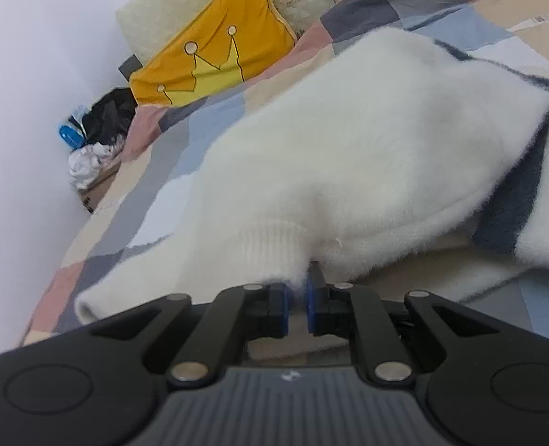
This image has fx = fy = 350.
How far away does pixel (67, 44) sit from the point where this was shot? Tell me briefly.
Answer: Measured from the camera, pixel (67, 44) is 130.4 centimetres away.
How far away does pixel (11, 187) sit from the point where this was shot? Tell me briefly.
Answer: Measured from the camera, pixel (11, 187) is 109.5 centimetres away.
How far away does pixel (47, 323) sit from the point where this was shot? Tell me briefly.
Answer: Measured from the camera, pixel (47, 323) is 59.3 centimetres away.
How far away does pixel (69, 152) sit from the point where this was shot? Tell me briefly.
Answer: Measured from the camera, pixel (69, 152) is 136.0 centimetres away.
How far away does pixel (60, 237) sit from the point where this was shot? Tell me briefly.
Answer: Measured from the camera, pixel (60, 237) is 124.8 centimetres away.
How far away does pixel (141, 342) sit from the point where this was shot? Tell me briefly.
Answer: Measured from the camera, pixel (141, 342) is 6.6 centimetres away.
